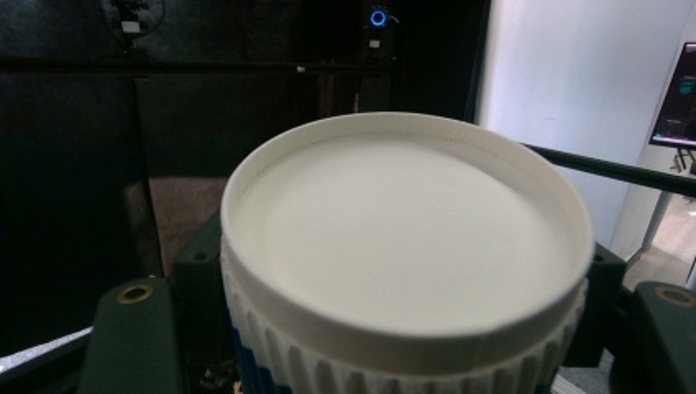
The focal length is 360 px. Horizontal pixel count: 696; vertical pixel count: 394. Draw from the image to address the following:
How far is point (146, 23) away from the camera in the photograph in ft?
3.426

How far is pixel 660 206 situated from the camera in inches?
78.04

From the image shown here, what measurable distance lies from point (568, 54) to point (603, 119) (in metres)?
0.292

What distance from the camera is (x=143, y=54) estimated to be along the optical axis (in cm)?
105.6

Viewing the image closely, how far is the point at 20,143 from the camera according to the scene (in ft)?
3.151

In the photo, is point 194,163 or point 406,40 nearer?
point 194,163

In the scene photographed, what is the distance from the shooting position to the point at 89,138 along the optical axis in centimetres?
106.3

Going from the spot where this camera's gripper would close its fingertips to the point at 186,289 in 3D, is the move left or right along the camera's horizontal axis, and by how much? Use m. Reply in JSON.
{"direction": "left", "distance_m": 0.042}

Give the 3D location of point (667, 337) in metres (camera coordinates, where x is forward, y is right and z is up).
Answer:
(0.060, 0.054, -0.024)

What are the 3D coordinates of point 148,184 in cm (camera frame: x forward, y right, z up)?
(121.4, -67.9, 4.0)

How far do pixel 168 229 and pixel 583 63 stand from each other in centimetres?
172.0

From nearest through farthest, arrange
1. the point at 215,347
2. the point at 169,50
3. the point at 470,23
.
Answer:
the point at 215,347, the point at 169,50, the point at 470,23

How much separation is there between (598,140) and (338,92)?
1085 mm

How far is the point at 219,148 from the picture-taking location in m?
1.308

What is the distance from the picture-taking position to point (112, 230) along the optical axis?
1174 millimetres

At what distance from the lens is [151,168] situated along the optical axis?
3.951ft

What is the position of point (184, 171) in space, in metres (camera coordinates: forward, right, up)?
(1.269, -0.580, 0.089)

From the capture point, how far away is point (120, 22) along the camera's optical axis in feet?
3.313

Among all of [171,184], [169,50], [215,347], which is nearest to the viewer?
[215,347]

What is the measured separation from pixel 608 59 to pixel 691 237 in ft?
5.572

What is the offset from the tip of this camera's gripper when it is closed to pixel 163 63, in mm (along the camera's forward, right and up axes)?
(961, -565, 410)

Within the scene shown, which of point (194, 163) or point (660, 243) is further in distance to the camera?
point (660, 243)

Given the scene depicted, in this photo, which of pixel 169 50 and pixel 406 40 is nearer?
pixel 169 50

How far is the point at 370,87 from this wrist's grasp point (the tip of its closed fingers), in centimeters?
150.7

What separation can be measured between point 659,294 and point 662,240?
9.435 ft

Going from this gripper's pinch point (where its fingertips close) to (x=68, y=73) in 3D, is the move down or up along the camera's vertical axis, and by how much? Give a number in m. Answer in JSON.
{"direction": "up", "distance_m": 0.342}

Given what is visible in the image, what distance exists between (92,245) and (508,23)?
180.1 centimetres
